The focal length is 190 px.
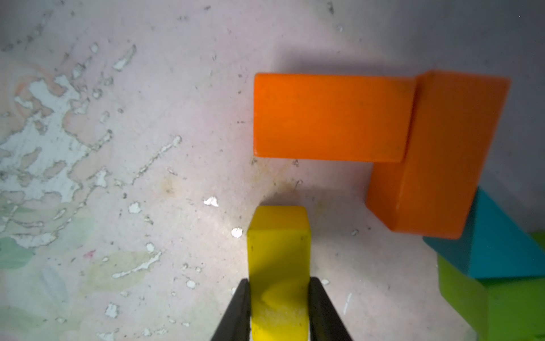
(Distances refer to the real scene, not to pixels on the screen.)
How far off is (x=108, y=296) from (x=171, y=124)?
0.121 meters

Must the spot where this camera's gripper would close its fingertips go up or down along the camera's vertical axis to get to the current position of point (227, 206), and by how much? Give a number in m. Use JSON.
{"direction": "up", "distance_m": 0.033}

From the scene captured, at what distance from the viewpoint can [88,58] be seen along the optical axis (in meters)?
0.101

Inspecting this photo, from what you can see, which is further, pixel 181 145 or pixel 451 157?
pixel 181 145

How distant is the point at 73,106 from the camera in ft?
0.349

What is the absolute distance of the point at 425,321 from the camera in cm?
12.5

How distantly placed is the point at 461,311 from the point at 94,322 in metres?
0.234

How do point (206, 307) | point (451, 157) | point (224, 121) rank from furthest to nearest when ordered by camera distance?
point (206, 307) → point (224, 121) → point (451, 157)

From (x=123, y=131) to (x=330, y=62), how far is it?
0.118m

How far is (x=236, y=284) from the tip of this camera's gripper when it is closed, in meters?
0.042

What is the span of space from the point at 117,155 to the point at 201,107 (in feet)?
0.188

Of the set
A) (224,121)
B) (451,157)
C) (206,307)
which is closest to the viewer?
(451,157)

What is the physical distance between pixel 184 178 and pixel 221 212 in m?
0.029

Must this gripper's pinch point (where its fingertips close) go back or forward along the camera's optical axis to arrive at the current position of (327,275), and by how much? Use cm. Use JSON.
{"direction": "forward", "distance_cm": 2.6}

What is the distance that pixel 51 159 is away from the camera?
0.371 ft

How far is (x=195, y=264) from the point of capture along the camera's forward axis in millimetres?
123

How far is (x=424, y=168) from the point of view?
77 mm

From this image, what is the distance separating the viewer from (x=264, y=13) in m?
0.093

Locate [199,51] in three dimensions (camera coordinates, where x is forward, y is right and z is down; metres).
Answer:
(0.098, -0.038, -0.059)

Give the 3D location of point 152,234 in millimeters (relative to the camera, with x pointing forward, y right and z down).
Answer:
(120, -76, 35)

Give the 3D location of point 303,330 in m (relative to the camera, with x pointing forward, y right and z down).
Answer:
(0.089, 0.014, 0.068)

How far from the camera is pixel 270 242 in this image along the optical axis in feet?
0.272

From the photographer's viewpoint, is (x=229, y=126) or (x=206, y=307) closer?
(x=229, y=126)

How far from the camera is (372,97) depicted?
73mm

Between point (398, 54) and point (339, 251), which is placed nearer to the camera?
point (398, 54)

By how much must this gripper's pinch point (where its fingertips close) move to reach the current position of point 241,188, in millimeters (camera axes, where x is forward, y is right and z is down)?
(17, -19, -43)

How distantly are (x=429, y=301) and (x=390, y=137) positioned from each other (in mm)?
113
